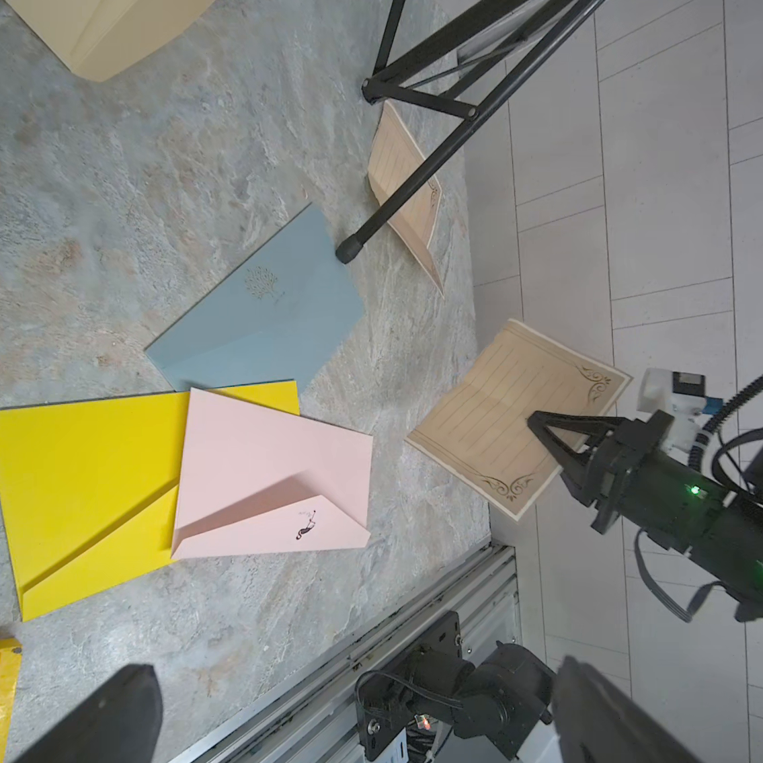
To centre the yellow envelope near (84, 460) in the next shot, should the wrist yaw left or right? left
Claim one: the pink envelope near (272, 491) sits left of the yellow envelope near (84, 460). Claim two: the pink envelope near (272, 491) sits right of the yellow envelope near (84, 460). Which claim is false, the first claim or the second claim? the first claim
